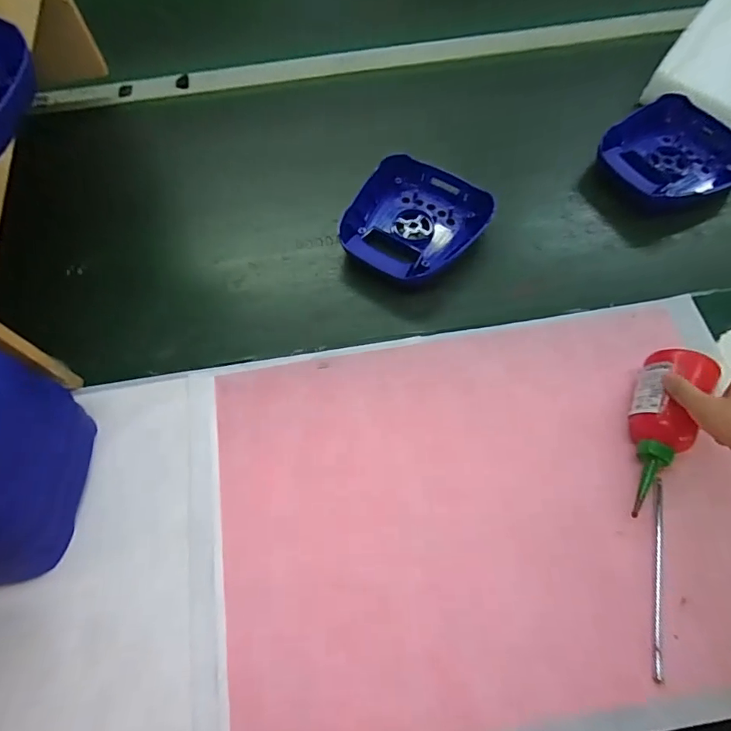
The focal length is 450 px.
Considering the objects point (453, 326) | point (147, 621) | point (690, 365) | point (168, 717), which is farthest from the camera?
point (453, 326)

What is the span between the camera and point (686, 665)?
39.0 cm

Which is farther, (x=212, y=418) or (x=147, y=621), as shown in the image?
(x=212, y=418)

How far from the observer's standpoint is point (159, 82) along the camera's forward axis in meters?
0.765

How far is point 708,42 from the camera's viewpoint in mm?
785

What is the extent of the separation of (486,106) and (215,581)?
87.1 centimetres

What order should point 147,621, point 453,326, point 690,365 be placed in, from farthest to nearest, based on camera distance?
1. point 453,326
2. point 690,365
3. point 147,621

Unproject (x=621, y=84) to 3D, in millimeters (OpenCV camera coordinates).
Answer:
(409, -448, 765)

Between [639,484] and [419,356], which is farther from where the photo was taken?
[419,356]

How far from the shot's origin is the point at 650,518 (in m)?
0.437

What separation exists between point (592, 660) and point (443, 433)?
23.8cm

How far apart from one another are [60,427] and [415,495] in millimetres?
349

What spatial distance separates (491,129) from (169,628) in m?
0.914

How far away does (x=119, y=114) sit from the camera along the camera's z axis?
2.442 ft

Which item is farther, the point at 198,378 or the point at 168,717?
the point at 198,378

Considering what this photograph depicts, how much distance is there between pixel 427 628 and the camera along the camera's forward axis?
41.6 centimetres

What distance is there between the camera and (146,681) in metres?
0.386

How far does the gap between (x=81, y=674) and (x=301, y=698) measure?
20.0 cm

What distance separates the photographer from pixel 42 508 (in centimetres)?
39.3

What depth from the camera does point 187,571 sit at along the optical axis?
1.394 ft

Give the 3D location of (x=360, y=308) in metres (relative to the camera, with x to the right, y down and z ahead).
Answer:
(-0.007, -0.070, 0.577)

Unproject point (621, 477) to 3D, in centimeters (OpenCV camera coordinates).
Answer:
(25.2, 11.2, 45.3)

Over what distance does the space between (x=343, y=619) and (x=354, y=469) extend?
0.143m
